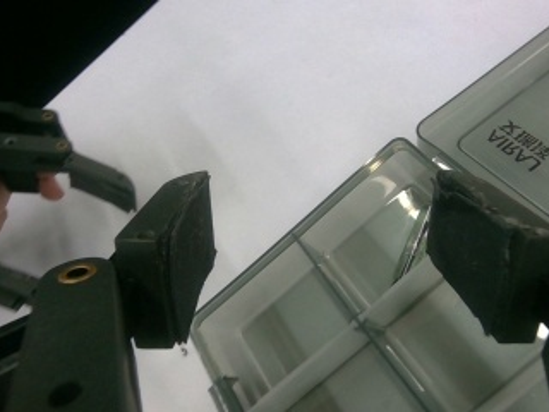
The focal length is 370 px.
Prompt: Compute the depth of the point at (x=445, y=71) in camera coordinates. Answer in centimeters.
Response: It's roughly 21.0 cm from the lens.

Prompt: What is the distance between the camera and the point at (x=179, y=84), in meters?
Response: Looks like 0.316 m.

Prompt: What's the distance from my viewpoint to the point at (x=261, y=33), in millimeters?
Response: Around 295 mm.

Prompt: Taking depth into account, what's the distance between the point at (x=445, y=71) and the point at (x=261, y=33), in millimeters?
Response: Straight line: 150 mm.

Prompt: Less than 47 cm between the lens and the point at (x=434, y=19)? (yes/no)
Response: Yes

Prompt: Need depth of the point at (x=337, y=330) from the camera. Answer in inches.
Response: It's 7.2 in away.

